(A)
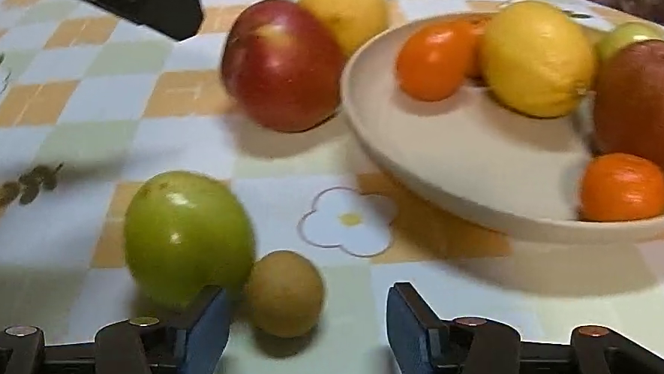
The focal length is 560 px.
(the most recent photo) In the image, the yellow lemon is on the right.
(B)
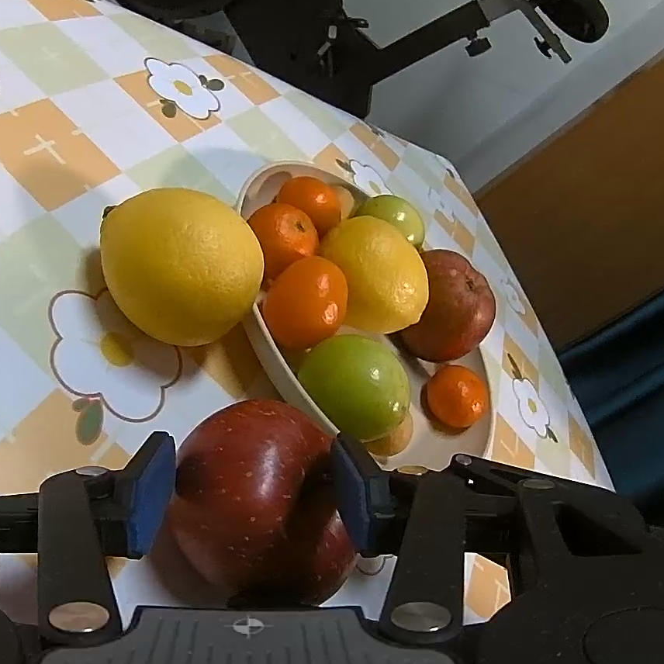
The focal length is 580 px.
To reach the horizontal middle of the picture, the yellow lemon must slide right.
